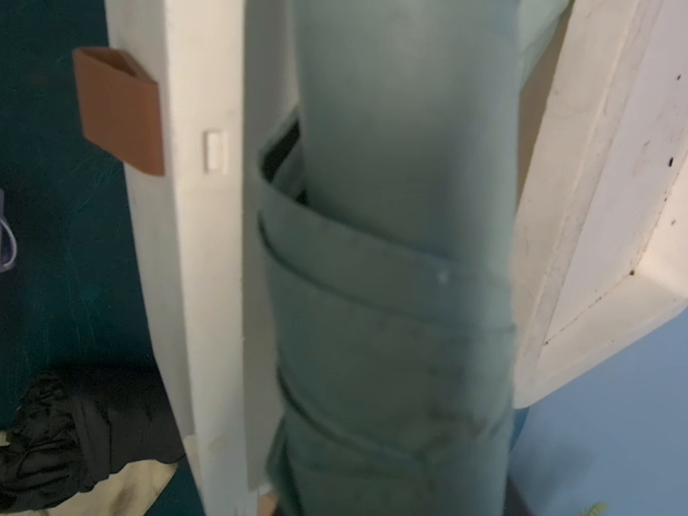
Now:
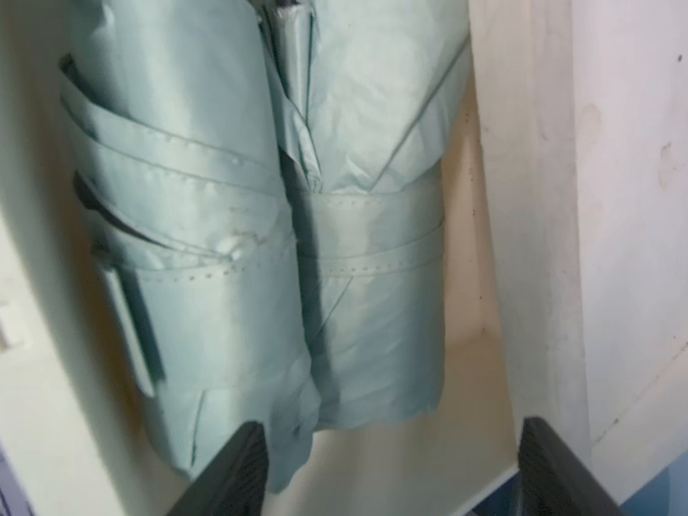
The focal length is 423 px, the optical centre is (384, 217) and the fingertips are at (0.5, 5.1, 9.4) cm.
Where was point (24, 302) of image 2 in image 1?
[234, 135]
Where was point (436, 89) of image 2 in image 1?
[531, 46]
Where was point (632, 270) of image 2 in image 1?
[597, 232]
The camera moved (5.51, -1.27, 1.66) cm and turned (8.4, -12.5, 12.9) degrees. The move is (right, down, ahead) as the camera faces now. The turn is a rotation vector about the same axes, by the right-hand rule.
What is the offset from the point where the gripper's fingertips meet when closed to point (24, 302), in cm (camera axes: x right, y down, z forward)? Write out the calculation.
Same point in image 1: (234, 135)
Lens distortion: small
Corrected for the turn = (234, 135) rotated by (-8.4, 12.5, -12.9) degrees = (326, 223)
Shift in x = 326 - 24 = 302 px
Pixels from centre = 326 - 384 = -58 px
Depth = (focal length × move right - pixels from centre × move ahead) / shift = (423 × 5.51 - (-58) × 1.66) / 302 = (2330.73 - (-96.28)) / 302 = 2427.01 / 302 = 8.0 cm
Right of the camera = (x - centre x) × depth / focal length = (24 - 384) × 8.0 / 423 = -6.8 cm
Down from the camera = (y - centre y) × depth / focal length = (302 - 217) × 8.0 / 423 = 1.6 cm
Offset = (right, down, depth) - fingertips = (-6.8, 1.6, 8.0) - (0.5, 5.1, 9.4) = (-7.3, -3.5, -1.4) cm
If I closed now, would that point be between the fingertips? no
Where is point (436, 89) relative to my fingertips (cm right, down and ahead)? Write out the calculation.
Same point in image 1: (531, 46)
Lens distortion: small
Corrected for the turn = (531, 46) rotated by (-8.4, 12.5, -12.9) degrees = (593, 62)
Shift in x = 593 - 436 = 157 px
Pixels from centre = 593 - 384 = 209 px
Depth = (focal length × move right - pixels from centre × move ahead) / shift = (423 × 5.51 - 209 × 1.66) / 157 = (2330.73 - 346.94) / 157 = 1983.79 / 157 = 12.6 cm
Right of the camera ≈ 1.6 cm
Down from the camera ≈ -3.5 cm
Offset = (right, down, depth) - fingertips = (1.6, -3.5, 12.6) - (0.5, 5.1, 9.4) = (1.1, -8.6, 3.2) cm
If I closed now, would that point be between the fingertips? no
